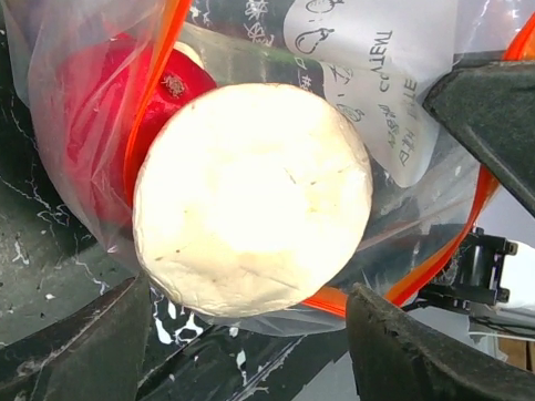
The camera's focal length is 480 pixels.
Relative to the hand, does the white label at 378,47 fall on the left or right?
Answer:
right
from the fingertips, is the red apple at 95,124 under 20 cm away
Write 1 for yes and 0 for no.
Answer:
1
How far in front of the tool tip does the white label at 378,47 sit along the tool axis, ignoring sideways offset?
Answer:
4.0 cm
